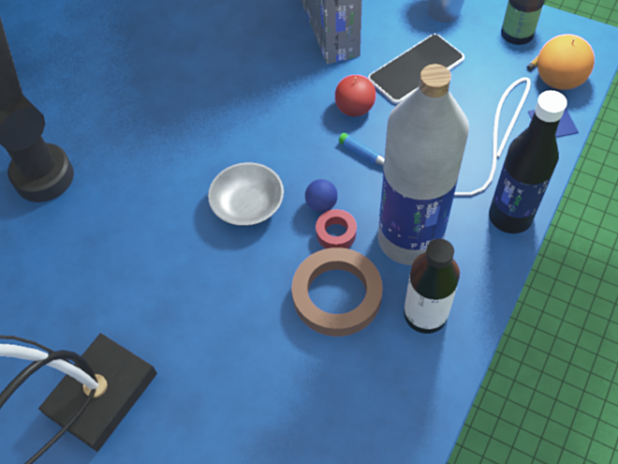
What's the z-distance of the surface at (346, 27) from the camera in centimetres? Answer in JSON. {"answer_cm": 112.2}
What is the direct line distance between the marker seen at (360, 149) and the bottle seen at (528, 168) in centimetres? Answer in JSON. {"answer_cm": 26.5}
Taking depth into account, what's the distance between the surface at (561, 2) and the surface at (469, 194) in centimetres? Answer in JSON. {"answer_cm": 128.8}
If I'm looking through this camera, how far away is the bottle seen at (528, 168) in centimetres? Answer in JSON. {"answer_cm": 88.3}
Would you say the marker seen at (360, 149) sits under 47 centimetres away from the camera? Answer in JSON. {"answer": false}
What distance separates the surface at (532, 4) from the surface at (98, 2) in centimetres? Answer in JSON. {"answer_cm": 71.3}
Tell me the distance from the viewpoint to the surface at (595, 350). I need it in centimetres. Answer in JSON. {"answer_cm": 154.6}
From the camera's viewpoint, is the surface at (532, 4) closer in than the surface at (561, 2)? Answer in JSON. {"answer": true}
